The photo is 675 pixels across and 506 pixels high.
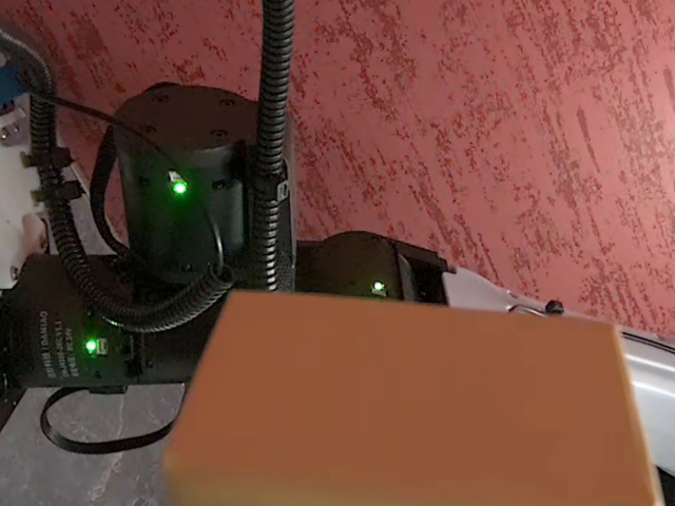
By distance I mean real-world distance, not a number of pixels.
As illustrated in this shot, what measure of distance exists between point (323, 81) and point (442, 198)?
161mm

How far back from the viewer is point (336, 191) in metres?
0.725

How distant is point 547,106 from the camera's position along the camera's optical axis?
26.70 inches

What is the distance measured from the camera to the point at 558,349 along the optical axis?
7.8 cm

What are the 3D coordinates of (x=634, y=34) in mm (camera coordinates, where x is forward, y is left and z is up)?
(648, -282, 193)

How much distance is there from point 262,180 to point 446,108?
0.438 metres

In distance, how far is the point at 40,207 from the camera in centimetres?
33.2

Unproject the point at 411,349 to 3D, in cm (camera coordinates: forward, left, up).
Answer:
(7.9, -0.9, -1.0)

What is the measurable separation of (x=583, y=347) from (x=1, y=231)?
294 mm

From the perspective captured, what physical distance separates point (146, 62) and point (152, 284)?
44.6 centimetres

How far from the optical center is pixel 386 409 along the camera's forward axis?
0.074 metres

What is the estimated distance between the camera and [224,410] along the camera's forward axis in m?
0.075

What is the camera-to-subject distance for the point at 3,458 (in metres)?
0.455

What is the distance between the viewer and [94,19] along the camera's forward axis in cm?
69.3

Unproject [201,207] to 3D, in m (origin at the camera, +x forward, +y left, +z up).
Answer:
(0.284, 0.052, 0.017)

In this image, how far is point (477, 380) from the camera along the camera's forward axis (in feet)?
0.248

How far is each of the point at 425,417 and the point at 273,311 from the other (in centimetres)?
2.2
